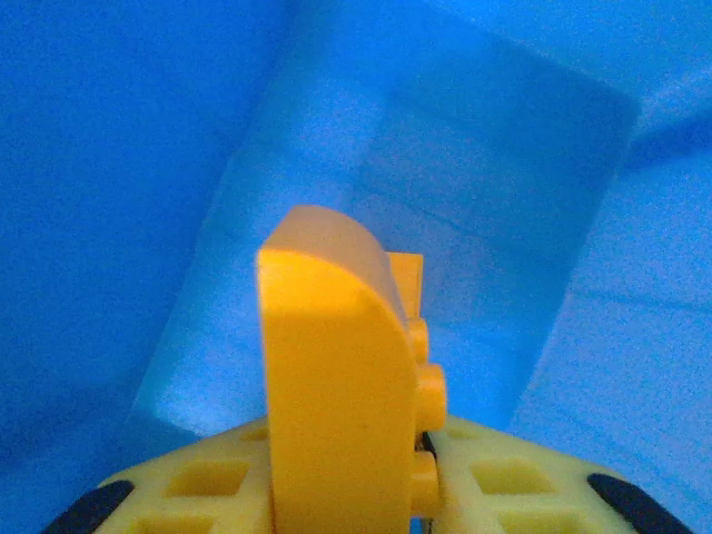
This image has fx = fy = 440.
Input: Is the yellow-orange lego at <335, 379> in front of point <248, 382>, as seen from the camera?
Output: yes
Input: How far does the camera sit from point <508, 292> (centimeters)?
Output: 15.3 centimeters
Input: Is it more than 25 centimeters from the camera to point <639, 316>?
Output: no
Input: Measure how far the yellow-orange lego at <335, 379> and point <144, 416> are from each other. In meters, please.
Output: 0.122 meters
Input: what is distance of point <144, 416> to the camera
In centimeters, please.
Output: 14.7 centimeters
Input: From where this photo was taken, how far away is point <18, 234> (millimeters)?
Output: 74 millimeters
